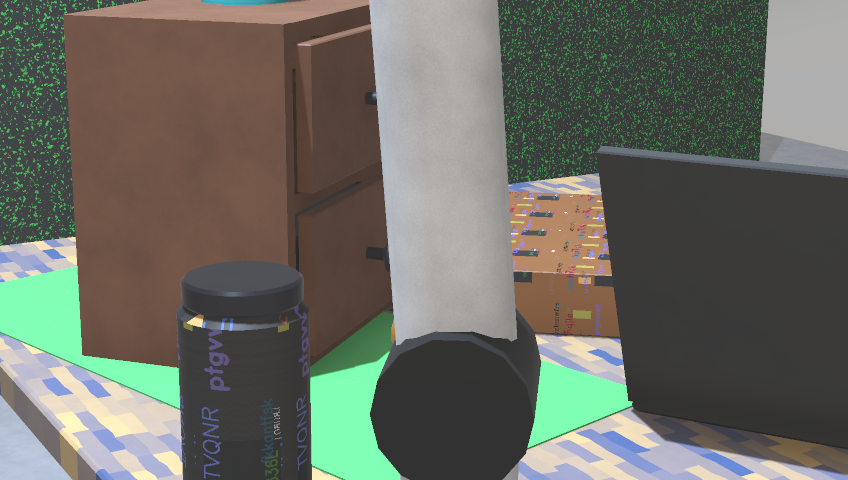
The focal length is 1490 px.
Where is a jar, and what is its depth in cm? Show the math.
Position in the image: (244, 373)
Endpoints: (179, 372), (309, 369)
Size in the image = √((309 − 179)² + (372 − 369)²) = 130 px
Physical size ≈ 7.2 cm
Distance = focal length × physical size / size in the image = 1490 × 7.2 / 130 = 82.5 cm
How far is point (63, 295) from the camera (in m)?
1.29
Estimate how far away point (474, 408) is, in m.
0.71
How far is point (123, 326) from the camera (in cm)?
111.2
